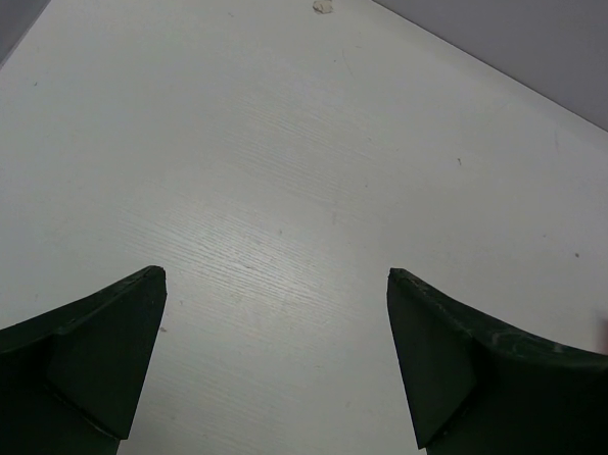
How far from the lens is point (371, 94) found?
0.51 metres

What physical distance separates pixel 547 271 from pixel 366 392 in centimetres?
29.3

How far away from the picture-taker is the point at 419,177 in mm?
500

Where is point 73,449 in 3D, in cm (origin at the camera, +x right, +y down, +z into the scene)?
(-5.2, 5.0, 8.6)

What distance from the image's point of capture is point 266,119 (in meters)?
0.46

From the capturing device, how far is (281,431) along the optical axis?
0.38m

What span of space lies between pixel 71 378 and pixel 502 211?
538 millimetres

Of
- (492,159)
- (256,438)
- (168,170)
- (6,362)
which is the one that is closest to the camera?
(6,362)

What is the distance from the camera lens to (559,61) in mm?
544

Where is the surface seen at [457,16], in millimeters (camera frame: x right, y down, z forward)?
(202, -278, 534)

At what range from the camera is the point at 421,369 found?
111 mm

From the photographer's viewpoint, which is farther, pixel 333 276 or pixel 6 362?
pixel 333 276

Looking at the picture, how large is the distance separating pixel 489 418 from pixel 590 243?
598mm

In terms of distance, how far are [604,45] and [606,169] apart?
0.18m

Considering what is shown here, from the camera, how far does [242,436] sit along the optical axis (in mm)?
371

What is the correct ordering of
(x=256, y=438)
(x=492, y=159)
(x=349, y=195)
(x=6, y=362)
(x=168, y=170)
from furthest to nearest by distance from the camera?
(x=492, y=159), (x=349, y=195), (x=168, y=170), (x=256, y=438), (x=6, y=362)

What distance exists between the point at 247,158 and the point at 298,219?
0.09 meters

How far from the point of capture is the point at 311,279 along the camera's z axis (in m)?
0.43

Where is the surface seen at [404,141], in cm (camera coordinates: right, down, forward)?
(12.5, -10.8, 50.5)

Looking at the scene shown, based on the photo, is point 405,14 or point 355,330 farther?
point 405,14

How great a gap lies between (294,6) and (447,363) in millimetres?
521

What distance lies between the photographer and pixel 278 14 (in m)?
0.50

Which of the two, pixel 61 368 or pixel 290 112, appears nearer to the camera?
pixel 61 368
